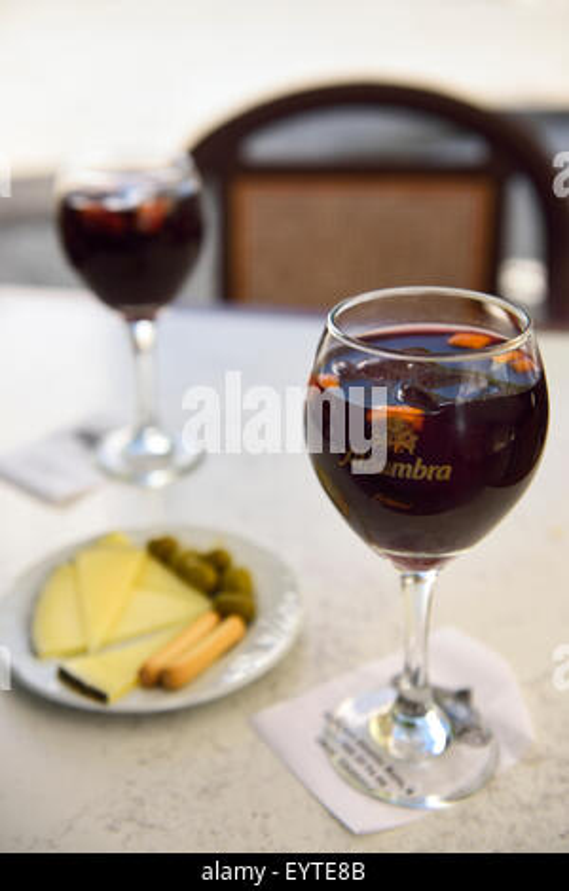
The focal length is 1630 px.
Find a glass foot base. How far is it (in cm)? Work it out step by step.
Pixel: (391, 745)
Edges: (321, 738), (495, 759)
Apparent span = sqrt((495 - 321)^2 + (759 - 738)^2) = 175 px
Physical span ≈ 6.8 cm
Distance from the camera = focal length * physical span / apparent span = 1630 * 6.8 / 175 = 63.3 cm
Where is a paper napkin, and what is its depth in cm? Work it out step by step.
Pixel: (444, 672)
Edges: (283, 761), (514, 679)
Apparent span = sqrt((514 - 283)^2 + (761 - 679)^2) = 245 px
Physical span ≈ 9.8 cm
Distance from the camera = focal length * physical span / apparent span = 1630 * 9.8 / 245 = 65.2 cm
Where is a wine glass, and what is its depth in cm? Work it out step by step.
Pixel: (423, 499)
Edges: (412, 806), (431, 290)
Apparent span = sqrt((431 - 412)^2 + (806 - 290)^2) = 516 px
Physical span ≈ 18.9 cm
Distance from the camera = focal length * physical span / apparent span = 1630 * 18.9 / 516 = 59.7 cm
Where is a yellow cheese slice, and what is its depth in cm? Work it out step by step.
Pixel: (114, 666)
Edges: (74, 685), (183, 626)
Apparent span = sqrt((183 - 74)^2 + (685 - 626)^2) = 124 px
Physical span ≈ 4.9 cm
Distance from the camera = focal length * physical span / apparent span = 1630 * 4.9 / 124 = 64.4 cm
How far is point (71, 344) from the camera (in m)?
1.051
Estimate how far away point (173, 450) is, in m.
0.880
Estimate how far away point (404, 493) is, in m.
0.586
